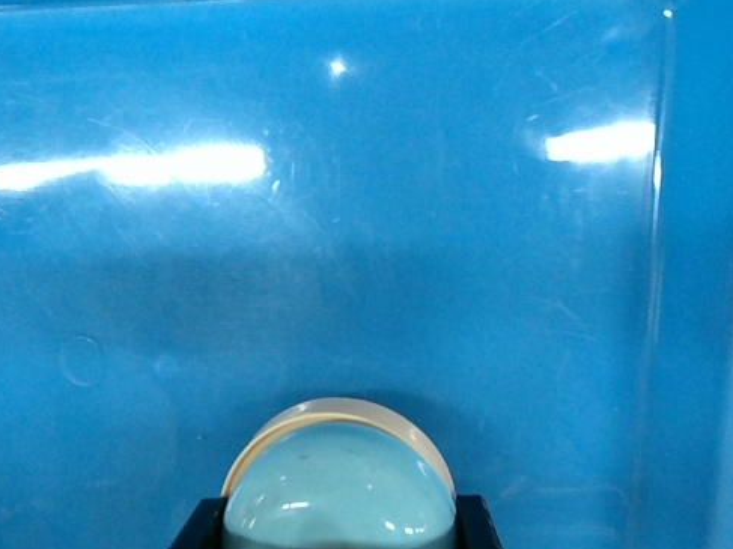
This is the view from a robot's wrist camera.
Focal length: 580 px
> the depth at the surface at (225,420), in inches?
Its depth is about 7.2 inches.
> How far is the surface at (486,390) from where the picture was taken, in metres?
Close to 0.165 metres.
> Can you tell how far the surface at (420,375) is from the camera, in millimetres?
The camera is 169 millimetres from the surface at (420,375).
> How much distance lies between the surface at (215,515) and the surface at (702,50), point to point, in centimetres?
I get 16.2 centimetres.
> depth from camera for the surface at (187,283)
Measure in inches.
The surface at (187,283) sits about 7.0 inches away.
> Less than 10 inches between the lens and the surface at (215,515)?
yes
